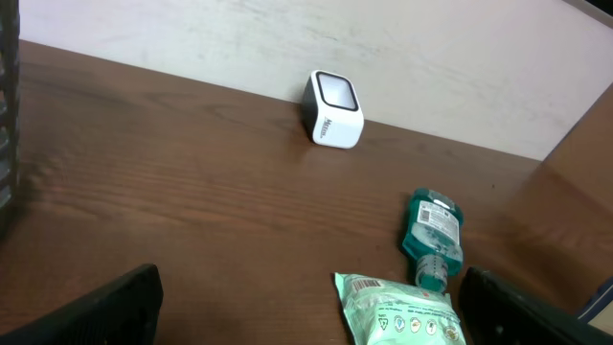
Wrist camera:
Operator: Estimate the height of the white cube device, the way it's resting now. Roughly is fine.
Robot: around 0.08 m
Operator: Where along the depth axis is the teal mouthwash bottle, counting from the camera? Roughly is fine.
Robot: around 0.36 m
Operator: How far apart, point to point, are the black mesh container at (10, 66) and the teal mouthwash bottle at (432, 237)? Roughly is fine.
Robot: around 0.39 m
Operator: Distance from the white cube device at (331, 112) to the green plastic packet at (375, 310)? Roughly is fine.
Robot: around 0.31 m
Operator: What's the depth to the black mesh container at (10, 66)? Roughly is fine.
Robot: around 0.17 m
